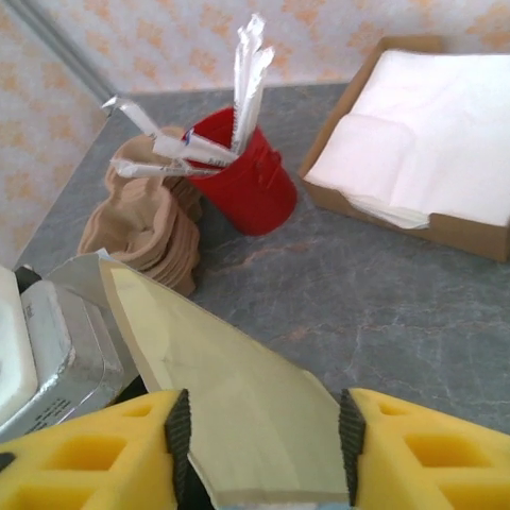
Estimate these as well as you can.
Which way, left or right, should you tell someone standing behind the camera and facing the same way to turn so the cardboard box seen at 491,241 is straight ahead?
right

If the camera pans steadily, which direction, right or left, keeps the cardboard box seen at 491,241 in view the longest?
right

